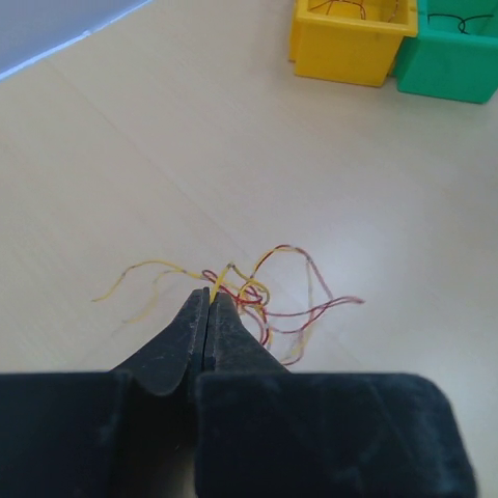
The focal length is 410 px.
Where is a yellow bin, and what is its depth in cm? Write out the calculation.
Position in the image: (343, 40)
Edge pixels: (291, 43), (400, 43)
Span in the image = 400 - 291 = 109 px
True span ≈ 11.5 cm
Distance = focal length × true span / span in the image = 410 × 11.5 / 109 = 43.3 cm
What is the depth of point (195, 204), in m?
0.39
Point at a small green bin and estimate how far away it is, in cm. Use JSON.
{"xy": [470, 42], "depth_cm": 38.8}
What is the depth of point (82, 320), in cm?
33.9
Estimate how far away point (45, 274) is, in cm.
35.6
